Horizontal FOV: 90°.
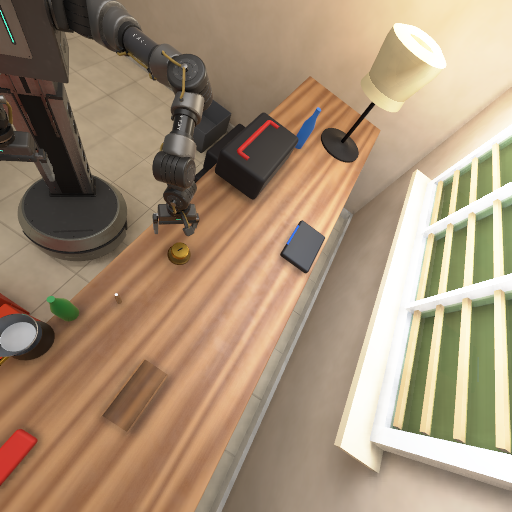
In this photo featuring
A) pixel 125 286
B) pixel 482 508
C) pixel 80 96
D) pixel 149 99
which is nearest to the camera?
pixel 482 508

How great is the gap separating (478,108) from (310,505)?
7.240 ft

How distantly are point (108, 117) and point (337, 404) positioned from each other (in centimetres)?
259.6

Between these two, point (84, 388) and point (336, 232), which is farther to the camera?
point (336, 232)

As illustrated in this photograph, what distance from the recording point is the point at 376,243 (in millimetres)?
1684

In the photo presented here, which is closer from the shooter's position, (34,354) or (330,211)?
(34,354)

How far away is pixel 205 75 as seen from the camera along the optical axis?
0.624 m

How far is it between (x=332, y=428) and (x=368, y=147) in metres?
1.571

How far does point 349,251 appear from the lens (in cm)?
202.0

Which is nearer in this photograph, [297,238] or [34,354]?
[34,354]

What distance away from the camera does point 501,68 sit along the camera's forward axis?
55.16 inches

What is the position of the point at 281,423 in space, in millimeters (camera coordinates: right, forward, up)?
(132, 1329, -868)

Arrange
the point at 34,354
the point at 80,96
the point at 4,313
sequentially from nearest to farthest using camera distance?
the point at 34,354 < the point at 4,313 < the point at 80,96

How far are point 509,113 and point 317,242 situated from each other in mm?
1201

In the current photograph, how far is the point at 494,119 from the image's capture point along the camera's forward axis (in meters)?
1.371

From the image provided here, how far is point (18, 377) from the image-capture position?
25.52 inches

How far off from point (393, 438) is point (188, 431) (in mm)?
564

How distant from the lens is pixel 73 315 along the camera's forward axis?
710 millimetres

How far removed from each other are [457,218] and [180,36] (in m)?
2.448

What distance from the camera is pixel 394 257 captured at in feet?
3.664

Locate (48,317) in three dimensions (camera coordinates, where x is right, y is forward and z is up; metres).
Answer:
(-1.177, 1.455, -0.349)

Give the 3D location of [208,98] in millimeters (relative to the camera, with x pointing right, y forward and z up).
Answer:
(-126, 681, 418)

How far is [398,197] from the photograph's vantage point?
1842mm
